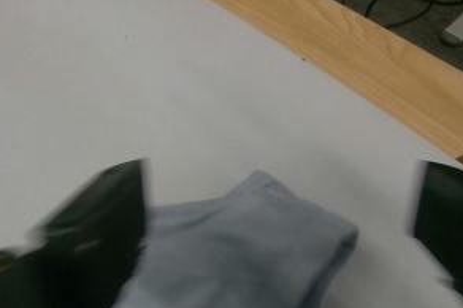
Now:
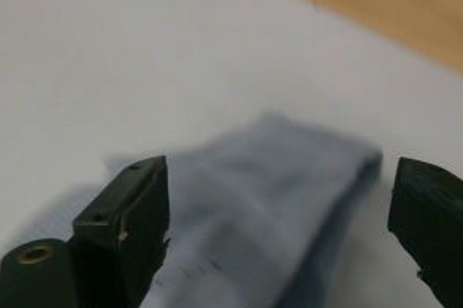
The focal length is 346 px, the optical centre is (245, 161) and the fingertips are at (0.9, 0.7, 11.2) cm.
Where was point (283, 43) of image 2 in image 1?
[272, 96]
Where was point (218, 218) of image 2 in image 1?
[205, 287]
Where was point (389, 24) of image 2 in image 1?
[369, 80]
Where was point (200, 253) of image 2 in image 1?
out of view
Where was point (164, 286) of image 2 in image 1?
out of view
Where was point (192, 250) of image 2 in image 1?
out of view
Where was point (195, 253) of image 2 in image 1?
out of view
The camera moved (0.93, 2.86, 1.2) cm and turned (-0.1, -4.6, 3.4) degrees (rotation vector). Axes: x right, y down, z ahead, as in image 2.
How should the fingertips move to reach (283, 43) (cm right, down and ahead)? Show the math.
In image 1: (272, 96)
Lens distortion: small
Corrected for the turn = (272, 96) rotated by (0.1, 4.6, -3.4) degrees = (296, 92)
Parallax in y = 92 - 43 = 49 px
Pixels from centre = 92 - 161 = -69 px
Depth = (focal length · move down - pixels from centre · move ahead) / parallax = (346 · 2.86 - (-69) · 1.2) / 49 = (989.56 - (-82.8)) / 49 = 1072.36 / 49 = 21.9 cm
Right of the camera = (x - centre x) · depth / focal length = (283 - 245) · 21.9 / 346 = 2.4 cm
Down from the camera = (y - centre y) · depth / focal length = (43 - 161) · 21.9 / 346 = -7.5 cm
Offset = (right, down, depth) - fingertips = (2.4, -7.5, 21.9) - (0.9, 0.7, 11.2) = (1.5, -8.2, 10.7) cm
Would closing now pinch that exact spot? no
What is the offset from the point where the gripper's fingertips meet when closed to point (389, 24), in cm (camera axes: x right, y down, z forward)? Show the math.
In image 1: (369, 80)
Lens distortion: small
Corrected for the turn = (369, 80) rotated by (0.1, 4.6, -3.4) degrees = (396, 68)
Parallax in y = 68 - 24 = 44 px
Pixels from centre = 68 - 161 = -93 px
Depth = (focal length · move down - pixels from centre · move ahead) / parallax = (346 · 2.86 - (-93) · 1.2) / 44 = (989.56 - (-111.6)) / 44 = 1101.16 / 44 = 25.0 cm
Right of the camera = (x - centre x) · depth / focal length = (389 - 245) · 25.0 / 346 = 10.4 cm
Down from the camera = (y - centre y) · depth / focal length = (24 - 161) · 25.0 / 346 = -9.9 cm
Offset = (right, down, depth) - fingertips = (10.4, -9.9, 25.0) - (0.9, 0.7, 11.2) = (9.5, -10.6, 13.8) cm
Would closing now pinch that exact spot? no
